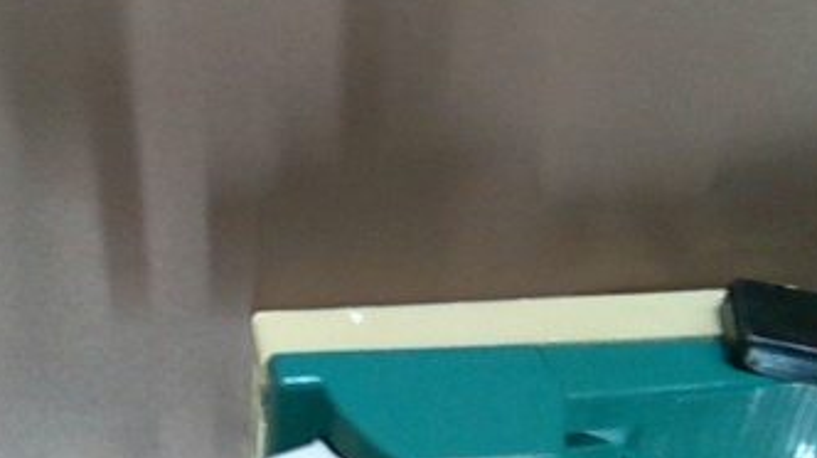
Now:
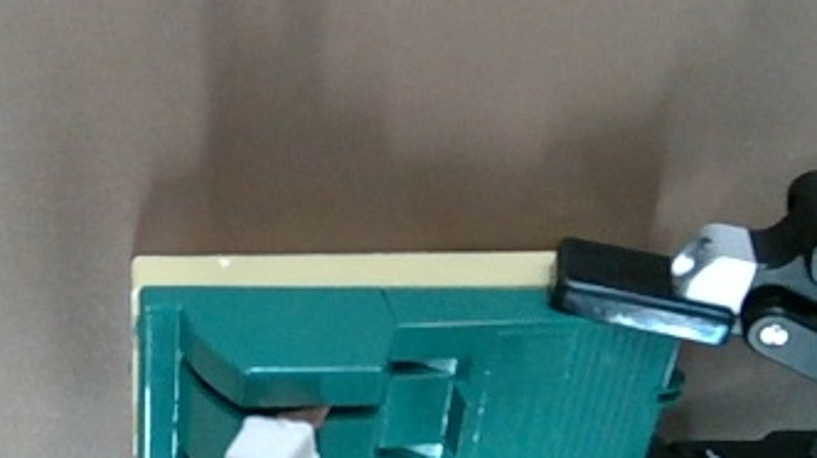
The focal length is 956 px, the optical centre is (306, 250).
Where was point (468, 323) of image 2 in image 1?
[642, 390]
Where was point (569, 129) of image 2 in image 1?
[743, 155]
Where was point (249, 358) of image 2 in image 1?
[408, 445]
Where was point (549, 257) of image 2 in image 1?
[717, 297]
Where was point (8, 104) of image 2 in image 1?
[114, 151]
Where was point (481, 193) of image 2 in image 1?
[639, 228]
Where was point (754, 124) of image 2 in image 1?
out of view
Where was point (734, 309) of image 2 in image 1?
out of view
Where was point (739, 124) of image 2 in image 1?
out of view
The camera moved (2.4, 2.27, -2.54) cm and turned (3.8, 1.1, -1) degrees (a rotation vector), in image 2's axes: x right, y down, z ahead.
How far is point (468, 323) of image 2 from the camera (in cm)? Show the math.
Match in image 1: (642, 390)
Lens distortion: small
With the camera's turn undone = (642, 390) rotated by (-3.8, -1.1, 1) degrees = (622, 460)
Parallax in x = 622 - 468 = 154 px
Pixels from centre = 622 - 306 = 316 px
Depth = (focal length * move right - pixels from centre * move ahead) / parallax = (956 * 2.4 - 316 * (-2.54)) / 154 = (2294.4 - (-802.64)) / 154 = 3097.04 / 154 = 20.1 cm
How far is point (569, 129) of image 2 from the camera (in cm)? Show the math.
Match in image 1: (743, 155)
Lens distortion: small
With the camera's turn undone = (743, 155) rotated by (-3.8, -1.1, 1) degrees = (720, 227)
Parallax in x = 720 - 569 = 151 px
Pixels from centre = 720 - 306 = 414 px
Depth = (focal length * move right - pixels from centre * move ahead) / parallax = (956 * 2.4 - 414 * (-2.54)) / 151 = (2294.4 - (-1051.56)) / 151 = 3345.96 / 151 = 22.2 cm
